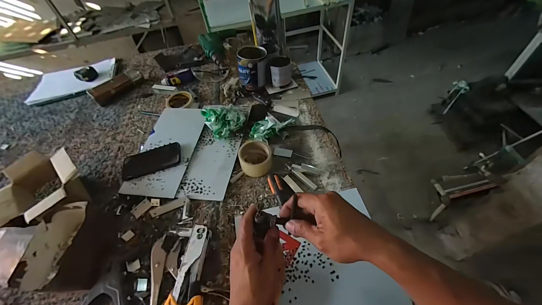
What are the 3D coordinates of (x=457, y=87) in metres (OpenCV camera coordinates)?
(1.362, -0.476, 1.682)

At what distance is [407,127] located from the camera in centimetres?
192.4

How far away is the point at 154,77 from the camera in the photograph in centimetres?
100.2

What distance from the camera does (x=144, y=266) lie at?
19.63 inches

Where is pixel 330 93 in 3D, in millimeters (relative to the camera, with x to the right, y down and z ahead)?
(566, -563, 2211)

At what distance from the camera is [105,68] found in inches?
41.90

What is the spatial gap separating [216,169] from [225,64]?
54.5 cm

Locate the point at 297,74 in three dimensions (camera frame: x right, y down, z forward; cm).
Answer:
(10.1, -29.9, 89.0)

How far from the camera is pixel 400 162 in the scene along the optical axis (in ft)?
5.687

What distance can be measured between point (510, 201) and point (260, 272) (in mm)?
1096

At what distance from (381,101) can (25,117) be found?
7.720ft

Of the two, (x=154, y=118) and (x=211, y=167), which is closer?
(x=211, y=167)

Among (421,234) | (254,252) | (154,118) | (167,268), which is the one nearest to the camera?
(254,252)

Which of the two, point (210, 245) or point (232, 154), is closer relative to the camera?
point (210, 245)

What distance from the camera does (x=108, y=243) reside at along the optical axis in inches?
20.96

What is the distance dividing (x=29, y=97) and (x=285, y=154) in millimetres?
1181

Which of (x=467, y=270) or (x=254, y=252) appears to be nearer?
(x=254, y=252)

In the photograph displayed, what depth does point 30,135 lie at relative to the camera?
851 millimetres

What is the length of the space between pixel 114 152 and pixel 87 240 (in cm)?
32.9

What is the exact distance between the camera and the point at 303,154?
0.649 meters

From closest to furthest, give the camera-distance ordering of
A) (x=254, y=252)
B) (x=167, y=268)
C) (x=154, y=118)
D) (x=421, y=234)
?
(x=254, y=252), (x=167, y=268), (x=154, y=118), (x=421, y=234)

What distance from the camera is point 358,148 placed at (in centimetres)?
197.4

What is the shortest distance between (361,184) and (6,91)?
6.762 ft
